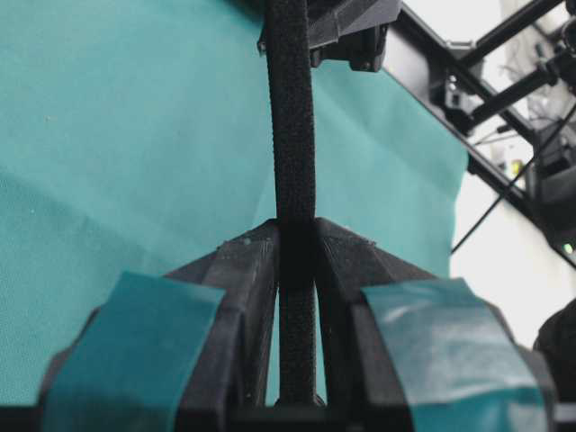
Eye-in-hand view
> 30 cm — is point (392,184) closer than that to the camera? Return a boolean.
false
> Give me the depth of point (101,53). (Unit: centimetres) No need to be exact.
41 cm
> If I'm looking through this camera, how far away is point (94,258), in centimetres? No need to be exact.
33 cm
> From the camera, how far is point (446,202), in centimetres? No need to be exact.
63 cm
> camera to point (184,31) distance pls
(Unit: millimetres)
487 mm
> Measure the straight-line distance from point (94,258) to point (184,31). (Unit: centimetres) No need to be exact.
24 cm
